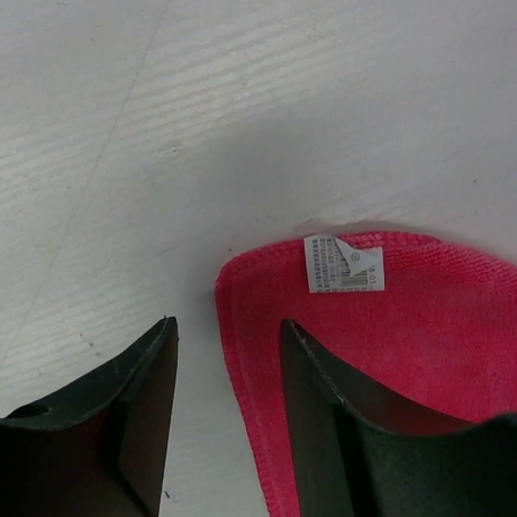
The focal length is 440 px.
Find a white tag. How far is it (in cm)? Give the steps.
Location: (338, 266)
Edge pixels: (305, 264), (382, 261)
Size in pixels = sqrt((382 - 305)^2 + (264 - 261)^2) = 77 px
Actual size ≈ 2.5 cm
Depth = focal length * actual size / size in pixels = 440 * 2.5 / 77 = 14.3 cm
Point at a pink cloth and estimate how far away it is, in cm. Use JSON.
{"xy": [468, 334], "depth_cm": 15.7}
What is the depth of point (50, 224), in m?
0.16
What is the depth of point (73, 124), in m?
0.15
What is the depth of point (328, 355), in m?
0.11
